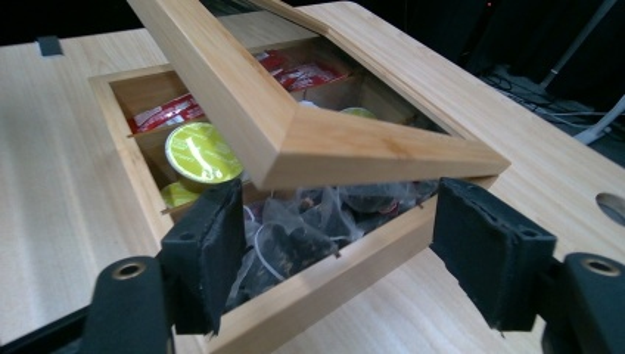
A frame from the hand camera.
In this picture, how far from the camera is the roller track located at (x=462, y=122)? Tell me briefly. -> I don't see a roller track.
please estimate depth for the lid located at (x=310, y=139)
Answer in a sentence. -> In this image, the depth of the lid located at (x=310, y=139) is roughly 0.090 meters.
